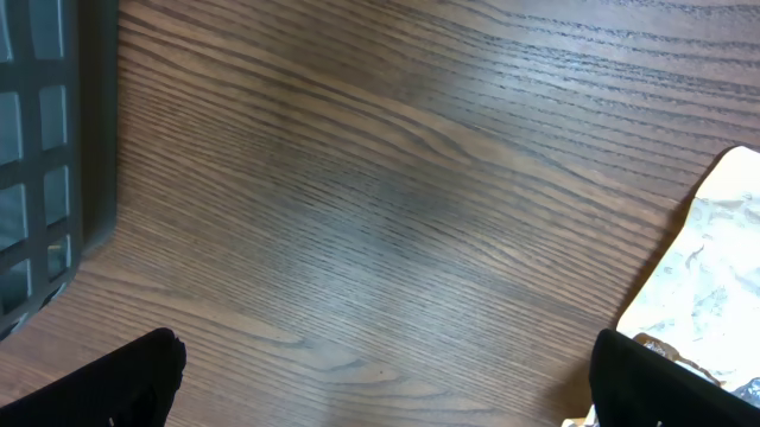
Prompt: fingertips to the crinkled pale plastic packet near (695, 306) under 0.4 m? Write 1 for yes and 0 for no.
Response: 1

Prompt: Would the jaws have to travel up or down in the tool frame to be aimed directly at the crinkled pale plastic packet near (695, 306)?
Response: down

